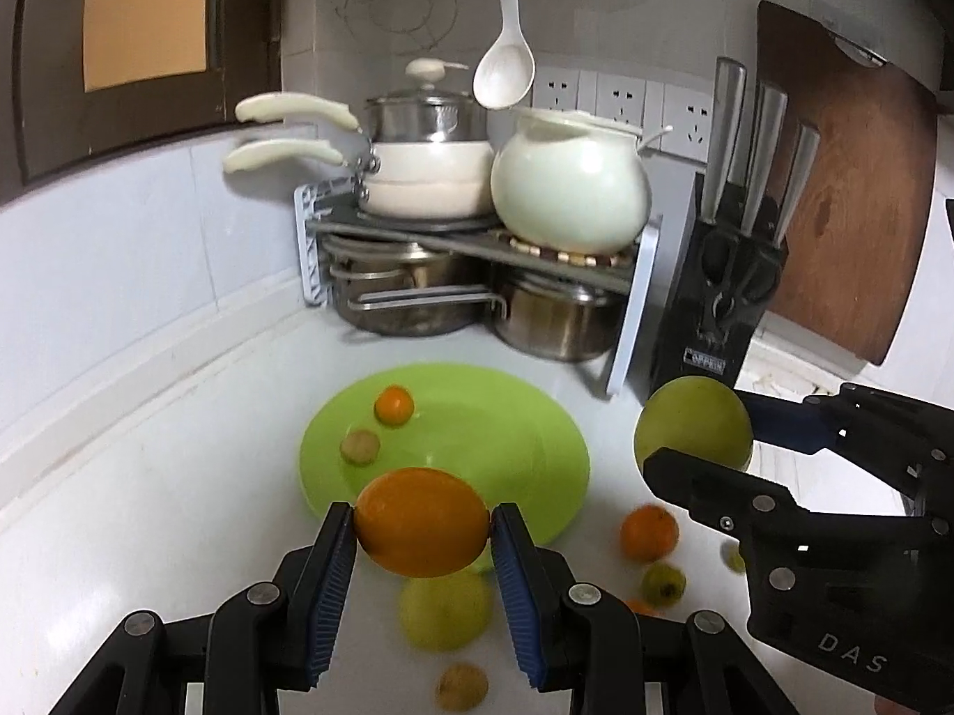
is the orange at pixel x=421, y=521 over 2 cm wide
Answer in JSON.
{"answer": true}
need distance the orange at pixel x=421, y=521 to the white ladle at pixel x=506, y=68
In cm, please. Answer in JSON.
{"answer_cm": 47}
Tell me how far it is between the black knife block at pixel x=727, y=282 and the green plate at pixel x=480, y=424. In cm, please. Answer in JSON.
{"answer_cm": 25}
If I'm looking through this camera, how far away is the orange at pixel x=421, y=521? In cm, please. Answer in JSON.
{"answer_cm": 11}
